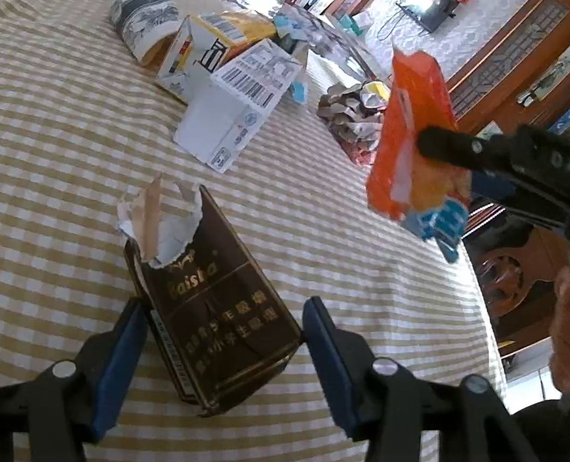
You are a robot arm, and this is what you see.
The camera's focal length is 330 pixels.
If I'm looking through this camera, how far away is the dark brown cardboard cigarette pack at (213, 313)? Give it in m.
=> around 0.104 metres
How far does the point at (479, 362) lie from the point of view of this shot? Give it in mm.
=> around 302 millimetres
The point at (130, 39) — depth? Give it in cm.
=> around 19.2 centimetres
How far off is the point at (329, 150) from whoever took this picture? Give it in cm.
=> around 30.8 centimetres
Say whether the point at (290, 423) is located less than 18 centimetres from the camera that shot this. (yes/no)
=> yes
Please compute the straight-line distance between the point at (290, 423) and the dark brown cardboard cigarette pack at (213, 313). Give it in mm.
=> around 81 millimetres
